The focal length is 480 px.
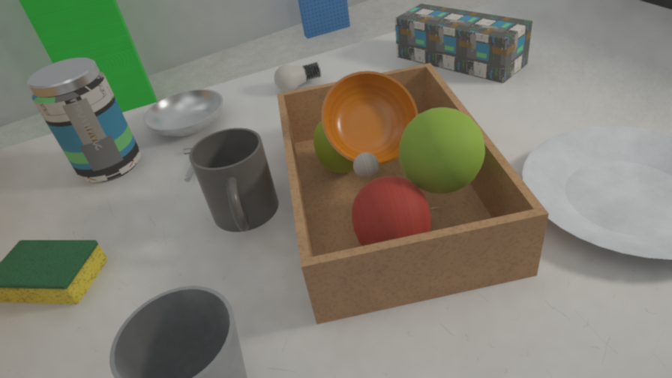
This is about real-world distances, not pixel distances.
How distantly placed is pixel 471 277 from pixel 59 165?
594mm

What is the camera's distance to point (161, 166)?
0.651m

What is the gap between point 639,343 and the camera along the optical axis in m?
0.365

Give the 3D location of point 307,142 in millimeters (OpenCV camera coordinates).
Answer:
(-39, -62, 641)

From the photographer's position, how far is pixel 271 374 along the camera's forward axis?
387 mm

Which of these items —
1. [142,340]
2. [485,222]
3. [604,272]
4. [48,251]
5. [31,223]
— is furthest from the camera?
[31,223]

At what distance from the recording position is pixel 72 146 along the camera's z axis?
1.957 ft

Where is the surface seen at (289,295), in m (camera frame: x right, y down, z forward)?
(-0.044, 0.100, 0.447)

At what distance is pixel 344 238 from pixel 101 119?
344mm

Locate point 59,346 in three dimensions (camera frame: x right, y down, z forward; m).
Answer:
(-0.253, 0.144, 0.438)

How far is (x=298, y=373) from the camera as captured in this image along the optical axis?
1.261 ft

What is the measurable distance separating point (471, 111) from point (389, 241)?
34.0 centimetres

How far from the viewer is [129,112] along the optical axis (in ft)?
2.592

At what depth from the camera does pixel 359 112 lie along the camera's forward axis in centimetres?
53.3

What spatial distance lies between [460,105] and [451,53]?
0.241 meters

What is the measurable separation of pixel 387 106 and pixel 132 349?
35.0 centimetres

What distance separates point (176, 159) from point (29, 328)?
27.5 centimetres

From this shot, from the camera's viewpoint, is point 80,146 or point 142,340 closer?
point 142,340

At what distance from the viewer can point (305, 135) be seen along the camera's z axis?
640 mm

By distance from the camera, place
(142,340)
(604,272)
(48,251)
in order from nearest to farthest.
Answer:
(142,340) → (604,272) → (48,251)

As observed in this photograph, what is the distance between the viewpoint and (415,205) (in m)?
0.417

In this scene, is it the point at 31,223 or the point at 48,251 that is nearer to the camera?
the point at 48,251

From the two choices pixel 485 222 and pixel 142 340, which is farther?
pixel 485 222
